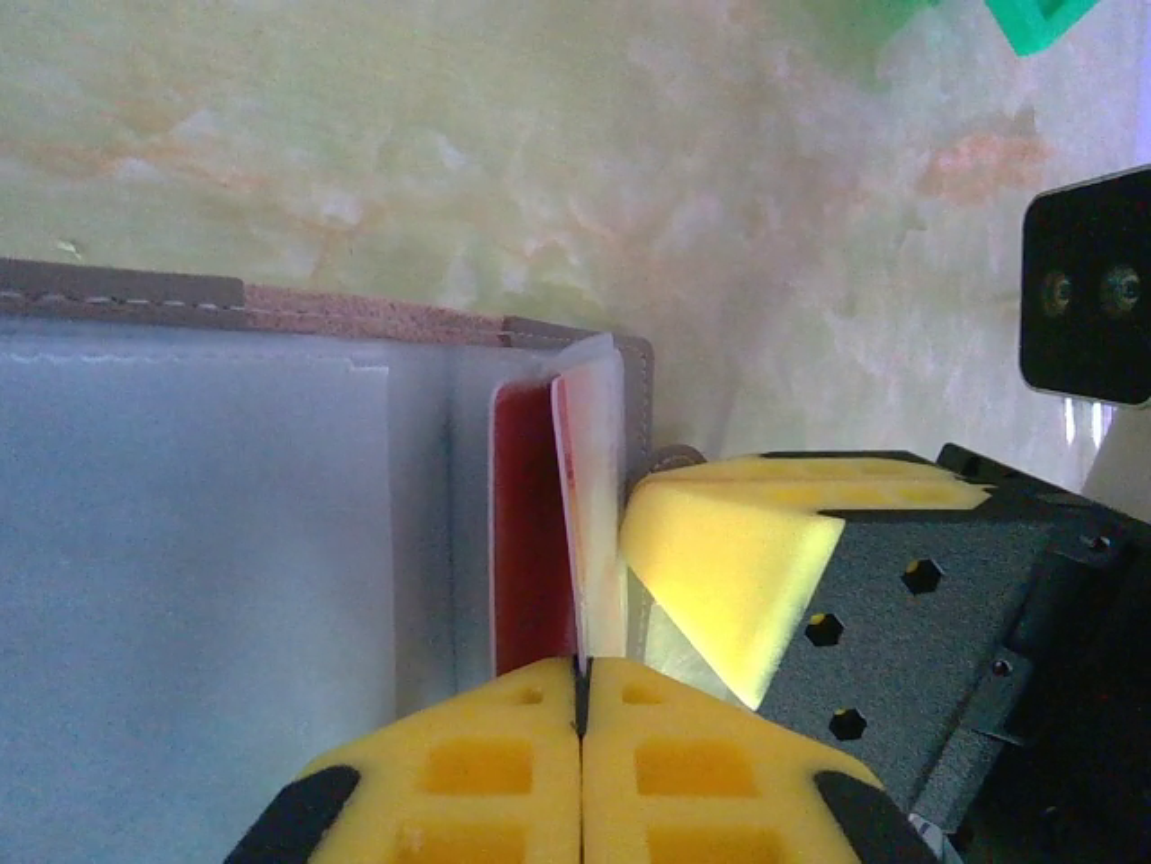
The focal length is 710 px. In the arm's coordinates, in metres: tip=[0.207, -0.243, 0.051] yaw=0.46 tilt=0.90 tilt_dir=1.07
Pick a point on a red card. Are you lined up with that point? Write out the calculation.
Red card: at (531, 522)
Spot straight below the gripper: (481, 615)
Offset right in the picture: about 0.008 m
Offset up in the picture: about 0.014 m
Picture right, in the arm's axes = (cos(yaw), sin(yaw)) = (cos(0.46), sin(0.46)) = (0.896, 0.444)
Picture up, in the arm's axes = (-sin(yaw), cos(yaw)) = (-0.444, 0.896)
Move = offset right * picture right + offset up * picture up = 0.008 * (0.896, 0.444) + 0.014 * (-0.444, 0.896) = (0.001, 0.016) m
Goal = tip + move = (0.207, -0.243) + (0.001, 0.016) = (0.208, -0.227) m
Distance to move = sqrt(0.001^2 + 0.016^2) = 0.016 m
Lined up (within 0.02 m)? 0.016 < 0.02, so yes
